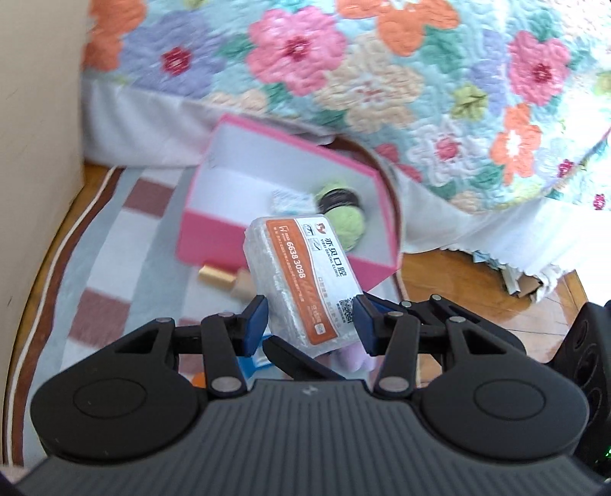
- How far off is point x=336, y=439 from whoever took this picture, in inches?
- About 1.7in.
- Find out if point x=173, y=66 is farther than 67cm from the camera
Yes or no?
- No.
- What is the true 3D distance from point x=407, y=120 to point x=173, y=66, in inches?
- About 14.2in.
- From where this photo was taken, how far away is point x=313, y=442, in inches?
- About 1.7in.
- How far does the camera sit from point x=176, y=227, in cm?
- About 37.5cm.
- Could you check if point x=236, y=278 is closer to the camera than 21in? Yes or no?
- Yes.
